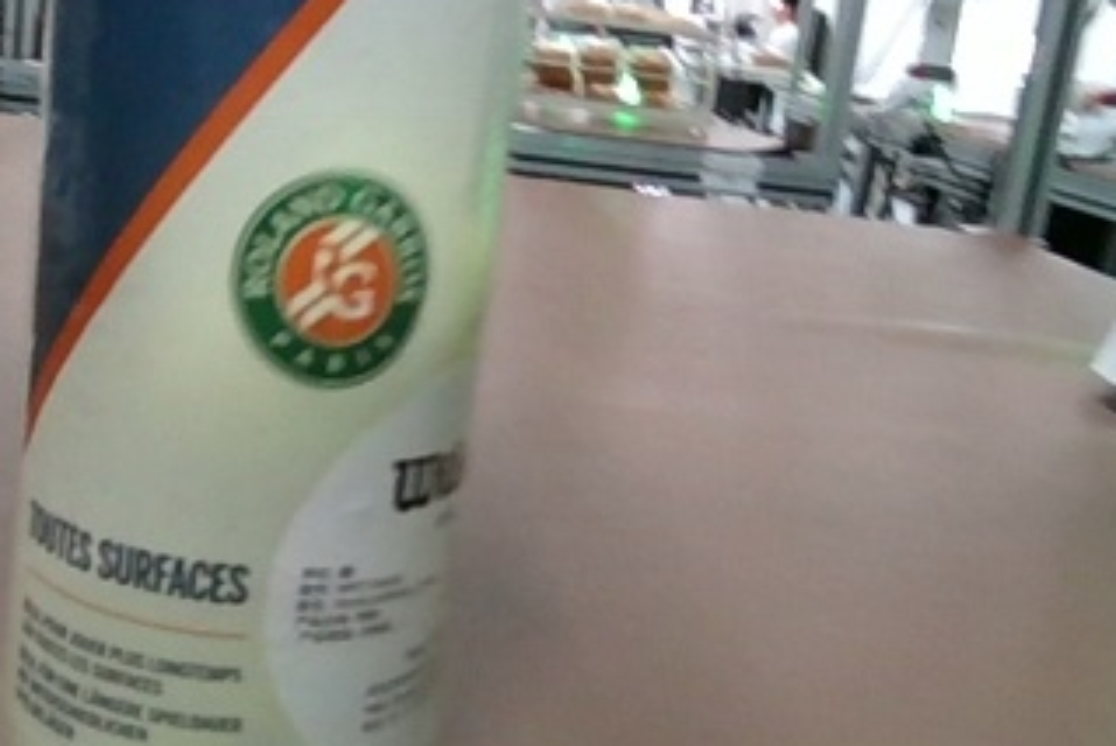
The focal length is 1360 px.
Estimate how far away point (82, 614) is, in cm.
20.1
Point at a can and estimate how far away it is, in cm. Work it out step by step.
Location: (267, 253)
Endpoints: (40, 238), (487, 264)
Apparent span = √((487 − 40)² + (264 − 238)²) = 448 px
Real span ≈ 6.6 cm
Depth = focal length × real span ÷ apparent span = 1360 × 6.6 ÷ 448 = 20.0 cm
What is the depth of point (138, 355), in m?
0.188
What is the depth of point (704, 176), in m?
1.936
